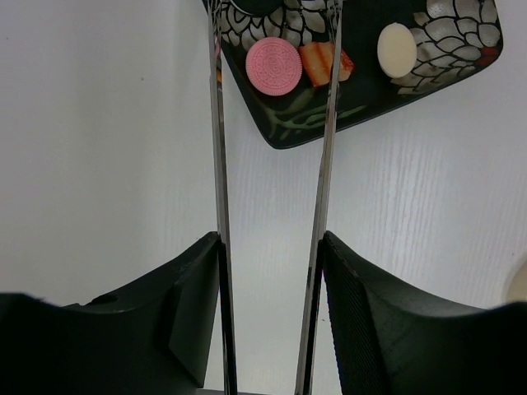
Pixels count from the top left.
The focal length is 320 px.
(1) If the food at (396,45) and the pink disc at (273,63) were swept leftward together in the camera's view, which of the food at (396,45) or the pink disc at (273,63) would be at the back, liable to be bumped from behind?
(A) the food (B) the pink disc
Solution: A
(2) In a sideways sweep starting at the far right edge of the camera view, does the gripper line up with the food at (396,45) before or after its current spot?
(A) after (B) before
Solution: B
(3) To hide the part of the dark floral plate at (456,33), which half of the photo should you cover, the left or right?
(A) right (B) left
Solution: A
